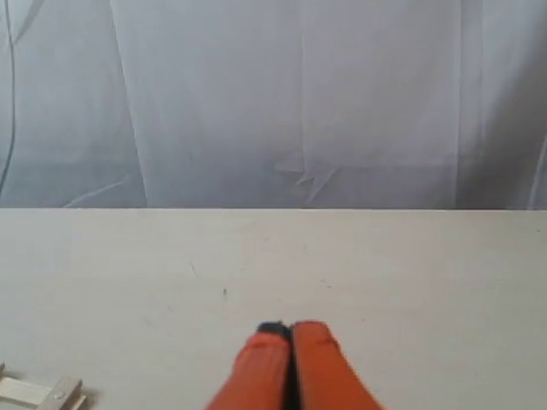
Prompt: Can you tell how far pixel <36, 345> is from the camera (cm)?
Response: 53.7

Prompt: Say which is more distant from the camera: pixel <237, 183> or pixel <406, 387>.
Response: pixel <237, 183>

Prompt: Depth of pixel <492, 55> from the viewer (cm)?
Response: 72.6

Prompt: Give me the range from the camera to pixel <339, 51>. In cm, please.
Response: 73.9

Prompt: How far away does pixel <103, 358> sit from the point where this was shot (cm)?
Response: 51.9

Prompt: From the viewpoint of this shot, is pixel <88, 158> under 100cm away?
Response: yes

